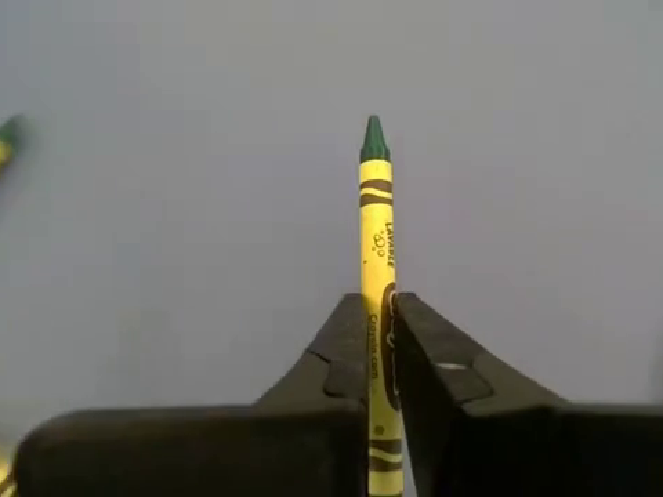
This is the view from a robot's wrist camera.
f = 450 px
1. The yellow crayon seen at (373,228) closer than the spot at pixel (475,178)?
Yes
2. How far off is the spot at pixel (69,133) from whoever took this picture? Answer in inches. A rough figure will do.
6 inches
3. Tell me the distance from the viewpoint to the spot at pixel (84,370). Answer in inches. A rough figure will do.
5 inches
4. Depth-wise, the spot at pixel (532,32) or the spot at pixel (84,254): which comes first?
The spot at pixel (84,254)
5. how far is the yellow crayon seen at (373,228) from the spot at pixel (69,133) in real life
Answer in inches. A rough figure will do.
5 inches
